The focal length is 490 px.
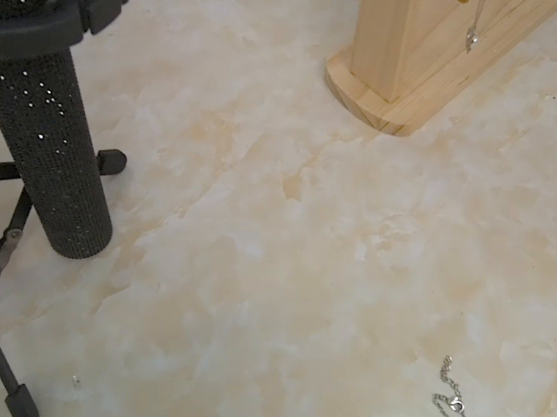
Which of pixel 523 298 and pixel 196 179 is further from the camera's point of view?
pixel 196 179

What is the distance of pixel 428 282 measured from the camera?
301 mm

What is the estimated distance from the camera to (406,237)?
319 millimetres

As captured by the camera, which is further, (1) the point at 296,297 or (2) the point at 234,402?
(1) the point at 296,297

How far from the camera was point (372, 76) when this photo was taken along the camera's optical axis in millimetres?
363

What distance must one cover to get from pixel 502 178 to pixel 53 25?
0.942 ft

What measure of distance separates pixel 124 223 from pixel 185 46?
0.517 ft

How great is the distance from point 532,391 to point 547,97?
0.219 meters

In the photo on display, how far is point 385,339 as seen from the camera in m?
0.283

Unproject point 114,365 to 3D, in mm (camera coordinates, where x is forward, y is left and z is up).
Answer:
(281, 94, -86)

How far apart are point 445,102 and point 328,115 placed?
87 millimetres

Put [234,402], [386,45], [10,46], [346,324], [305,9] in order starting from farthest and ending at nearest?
[305,9] → [386,45] → [346,324] → [234,402] → [10,46]

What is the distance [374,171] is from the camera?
347mm

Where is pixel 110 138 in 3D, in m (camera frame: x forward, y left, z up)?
(0.370, 0.120, 0.045)

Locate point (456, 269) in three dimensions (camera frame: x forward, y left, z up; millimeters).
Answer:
(306, -114, -37)

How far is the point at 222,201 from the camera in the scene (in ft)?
1.111

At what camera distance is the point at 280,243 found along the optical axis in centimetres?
32.0

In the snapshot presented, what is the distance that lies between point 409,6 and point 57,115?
0.668 feet

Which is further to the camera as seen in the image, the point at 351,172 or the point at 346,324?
the point at 351,172

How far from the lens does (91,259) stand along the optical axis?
31.9cm

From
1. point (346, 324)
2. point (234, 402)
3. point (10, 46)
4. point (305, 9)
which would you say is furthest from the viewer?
point (305, 9)

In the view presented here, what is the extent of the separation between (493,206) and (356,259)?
0.334ft

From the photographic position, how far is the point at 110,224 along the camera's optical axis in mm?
318
